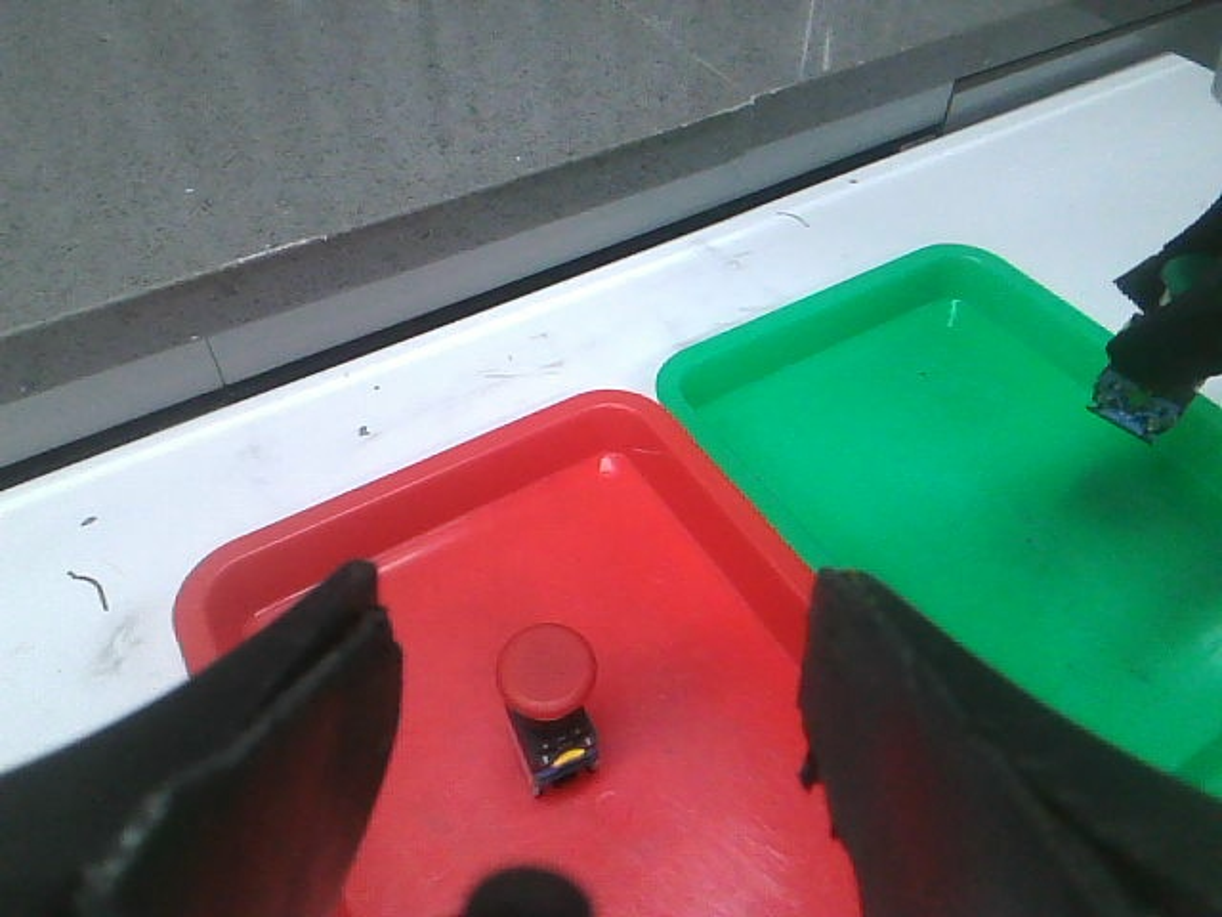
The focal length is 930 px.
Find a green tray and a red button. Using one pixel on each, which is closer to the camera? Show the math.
Green tray: pixel (902, 419), depth ≈ 54.9 cm
Red button: pixel (545, 663), depth ≈ 35.3 cm
Comparison: 35.3 < 54.9
Closer to the camera: red button
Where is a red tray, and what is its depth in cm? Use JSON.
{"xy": [583, 516], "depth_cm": 49.7}
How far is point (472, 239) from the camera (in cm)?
57.1
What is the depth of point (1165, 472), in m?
0.52
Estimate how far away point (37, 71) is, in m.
0.64
